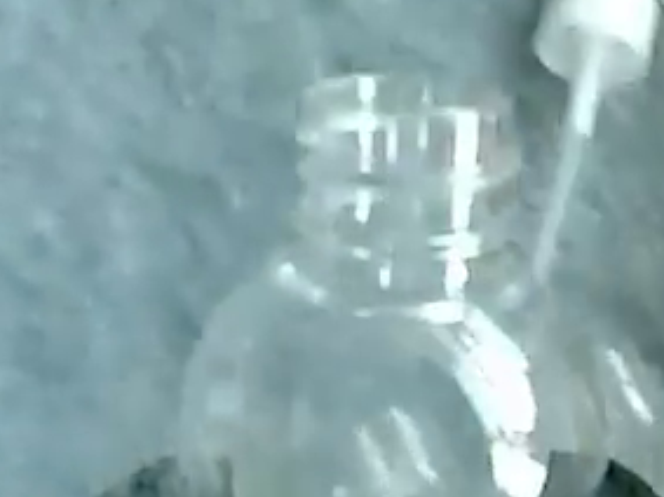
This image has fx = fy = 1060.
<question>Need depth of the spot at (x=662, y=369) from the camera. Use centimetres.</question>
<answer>Around 21.7 cm.</answer>
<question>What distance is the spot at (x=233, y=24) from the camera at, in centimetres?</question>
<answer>Around 22.0 cm.</answer>
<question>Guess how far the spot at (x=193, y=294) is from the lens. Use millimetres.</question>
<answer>Around 203 mm.</answer>
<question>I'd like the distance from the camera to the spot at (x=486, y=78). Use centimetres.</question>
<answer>Around 22.8 cm.</answer>
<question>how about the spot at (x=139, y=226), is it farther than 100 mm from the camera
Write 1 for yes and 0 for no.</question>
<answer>1</answer>
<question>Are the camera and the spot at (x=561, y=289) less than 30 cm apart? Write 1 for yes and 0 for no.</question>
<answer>1</answer>
